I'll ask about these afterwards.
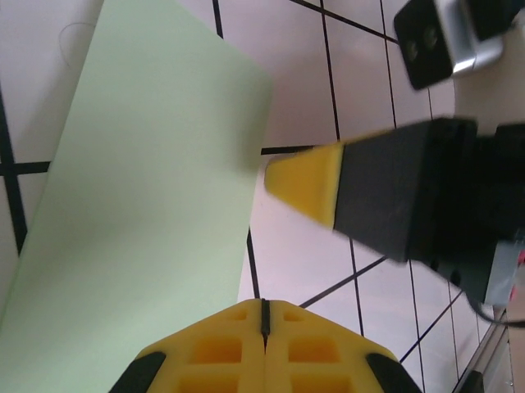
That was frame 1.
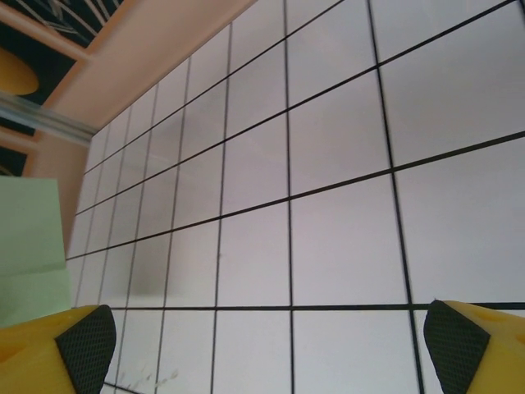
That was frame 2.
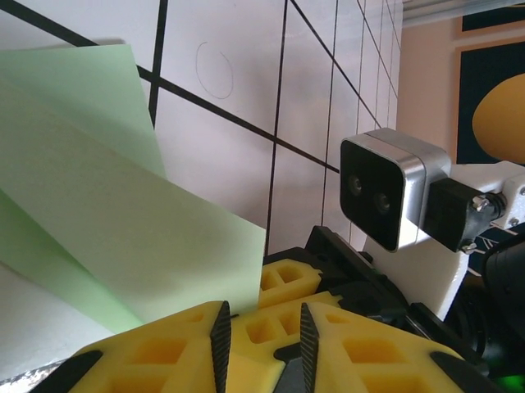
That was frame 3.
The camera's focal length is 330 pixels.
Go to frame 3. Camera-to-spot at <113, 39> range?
10.9 centimeters.
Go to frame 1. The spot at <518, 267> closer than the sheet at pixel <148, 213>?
Yes.
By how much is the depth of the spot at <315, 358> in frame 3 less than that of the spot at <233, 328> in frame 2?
24.2 centimeters.
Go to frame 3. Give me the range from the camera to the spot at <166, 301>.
11.6 centimeters.
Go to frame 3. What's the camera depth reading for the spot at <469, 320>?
16.6 centimeters.
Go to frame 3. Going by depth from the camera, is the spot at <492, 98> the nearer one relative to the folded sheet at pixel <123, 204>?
No.
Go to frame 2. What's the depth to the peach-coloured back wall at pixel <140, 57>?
58.9 centimeters.
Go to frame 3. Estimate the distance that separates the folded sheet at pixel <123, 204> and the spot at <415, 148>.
10.6 centimeters.
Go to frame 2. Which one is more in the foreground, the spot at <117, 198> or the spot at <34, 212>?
The spot at <34, 212>.
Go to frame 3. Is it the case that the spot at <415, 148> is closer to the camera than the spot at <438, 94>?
Yes.
